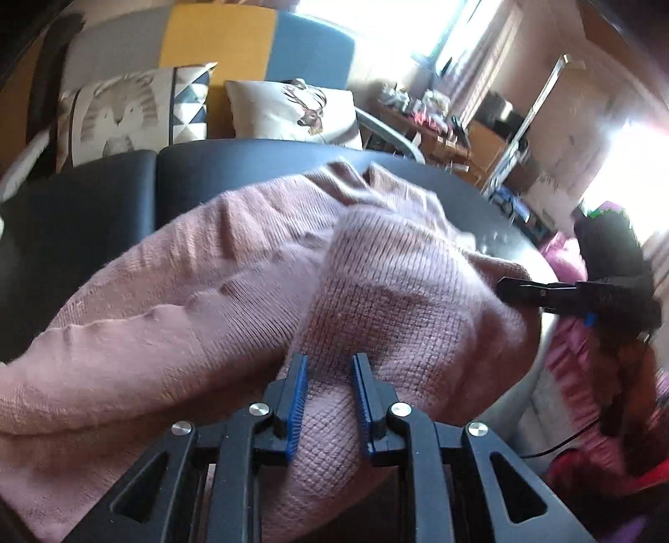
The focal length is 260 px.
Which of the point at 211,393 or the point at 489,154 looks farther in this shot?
the point at 489,154

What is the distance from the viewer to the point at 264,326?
14.3 cm

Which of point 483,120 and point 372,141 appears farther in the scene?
point 483,120

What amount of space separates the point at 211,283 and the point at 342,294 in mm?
92

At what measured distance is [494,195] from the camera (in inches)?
53.89

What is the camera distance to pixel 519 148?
62.17 inches

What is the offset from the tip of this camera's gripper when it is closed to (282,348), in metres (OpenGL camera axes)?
(-0.026, 0.003, -0.011)

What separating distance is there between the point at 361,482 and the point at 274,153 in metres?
0.428

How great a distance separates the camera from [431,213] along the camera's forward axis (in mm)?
370

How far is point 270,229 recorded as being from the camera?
21.5 centimetres

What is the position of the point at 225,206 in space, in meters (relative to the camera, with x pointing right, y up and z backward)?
(-0.090, 0.075, -0.203)

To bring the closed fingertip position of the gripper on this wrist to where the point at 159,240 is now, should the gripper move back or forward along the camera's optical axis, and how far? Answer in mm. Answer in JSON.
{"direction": "forward", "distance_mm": 27}

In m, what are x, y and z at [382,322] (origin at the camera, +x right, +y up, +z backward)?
(0.027, -0.015, -0.125)

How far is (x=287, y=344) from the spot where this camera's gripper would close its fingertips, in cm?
2.6

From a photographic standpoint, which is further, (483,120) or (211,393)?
(483,120)

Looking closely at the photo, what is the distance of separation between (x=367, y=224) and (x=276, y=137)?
0.702 metres

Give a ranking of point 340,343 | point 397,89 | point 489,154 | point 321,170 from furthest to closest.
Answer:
point 489,154 → point 397,89 → point 321,170 → point 340,343

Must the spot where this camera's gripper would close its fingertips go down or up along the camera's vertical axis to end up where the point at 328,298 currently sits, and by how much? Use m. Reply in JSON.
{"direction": "up", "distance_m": 0.032}

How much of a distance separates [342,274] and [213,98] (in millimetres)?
838

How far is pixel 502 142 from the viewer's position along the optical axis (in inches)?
58.45

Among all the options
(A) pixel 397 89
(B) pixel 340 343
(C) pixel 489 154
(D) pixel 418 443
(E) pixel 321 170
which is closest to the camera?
(D) pixel 418 443

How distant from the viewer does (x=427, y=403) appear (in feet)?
0.354

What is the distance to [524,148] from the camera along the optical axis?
1.561 m

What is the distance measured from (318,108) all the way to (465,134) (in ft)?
3.207

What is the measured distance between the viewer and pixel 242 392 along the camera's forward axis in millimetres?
135

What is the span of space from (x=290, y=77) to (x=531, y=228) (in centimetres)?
250.8

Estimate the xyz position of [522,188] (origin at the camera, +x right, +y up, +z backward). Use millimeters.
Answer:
(2001, 1078, -1949)
